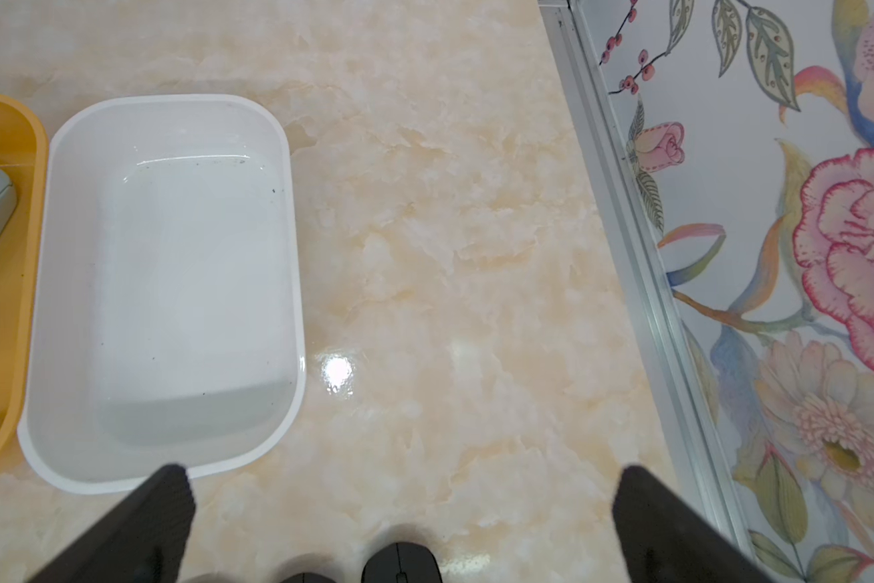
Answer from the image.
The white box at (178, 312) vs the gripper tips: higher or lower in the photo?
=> The white box at (178, 312) is higher in the photo.
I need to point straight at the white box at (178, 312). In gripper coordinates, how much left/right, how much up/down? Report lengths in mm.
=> Go 177 mm left and 113 mm down.
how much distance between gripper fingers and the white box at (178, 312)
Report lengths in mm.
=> I'd put it at 307 mm.
